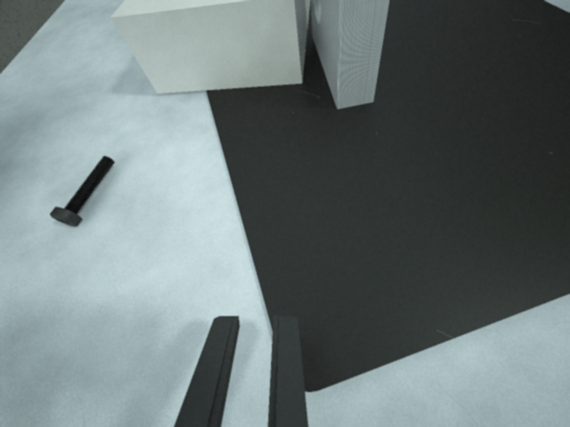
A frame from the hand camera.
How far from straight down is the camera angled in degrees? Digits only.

32

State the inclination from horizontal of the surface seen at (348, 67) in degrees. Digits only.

90

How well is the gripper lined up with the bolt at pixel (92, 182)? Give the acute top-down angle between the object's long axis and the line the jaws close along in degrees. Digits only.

75

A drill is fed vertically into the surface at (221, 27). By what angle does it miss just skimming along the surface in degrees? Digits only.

0

